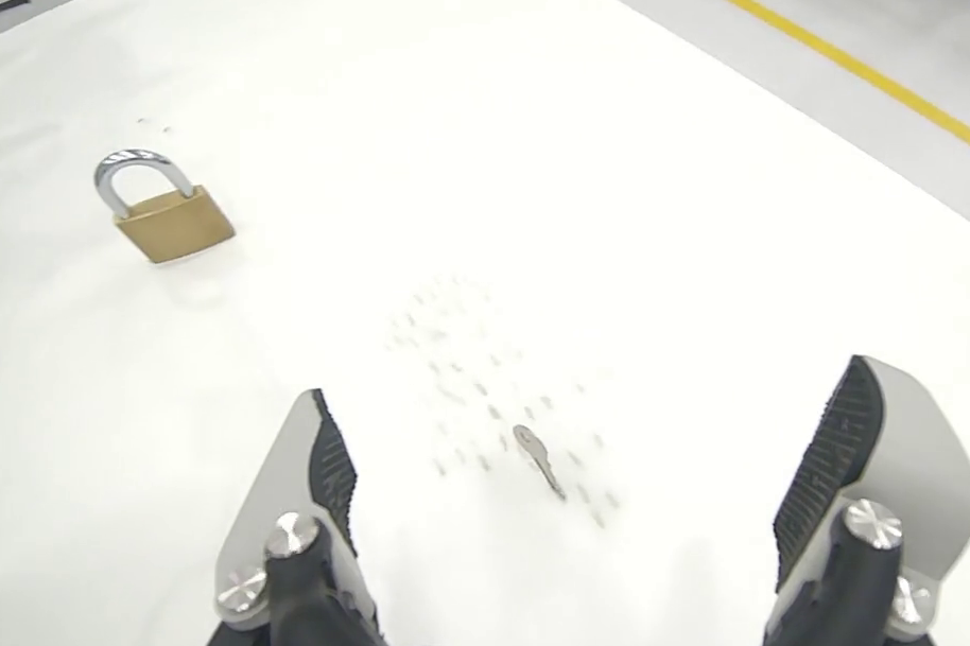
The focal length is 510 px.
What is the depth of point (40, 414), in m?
0.225
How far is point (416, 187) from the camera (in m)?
0.294
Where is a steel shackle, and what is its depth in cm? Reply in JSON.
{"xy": [118, 160], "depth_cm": 21.6}
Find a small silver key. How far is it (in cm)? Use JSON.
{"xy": [524, 436], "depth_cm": 22.3}
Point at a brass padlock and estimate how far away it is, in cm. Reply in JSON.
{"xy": [170, 226], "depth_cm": 25.3}
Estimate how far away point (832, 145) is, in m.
0.328
